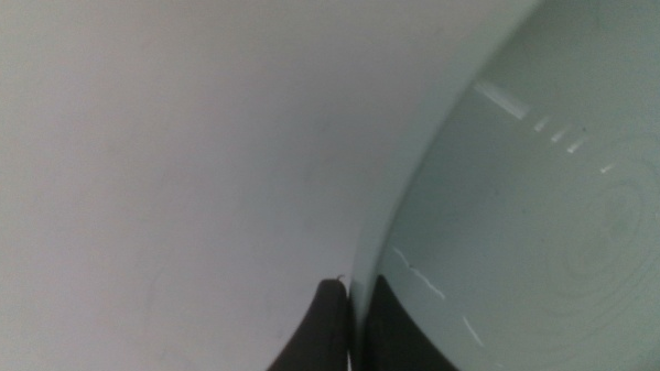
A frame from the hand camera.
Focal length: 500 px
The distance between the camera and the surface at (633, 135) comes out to 14 centimeters.
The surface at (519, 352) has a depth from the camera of 16 centimeters.
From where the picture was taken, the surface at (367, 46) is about 19 centimeters away.
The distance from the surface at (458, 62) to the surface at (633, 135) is 7 centimeters.
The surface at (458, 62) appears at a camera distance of 19 centimeters.
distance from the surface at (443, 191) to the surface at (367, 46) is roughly 8 centimeters
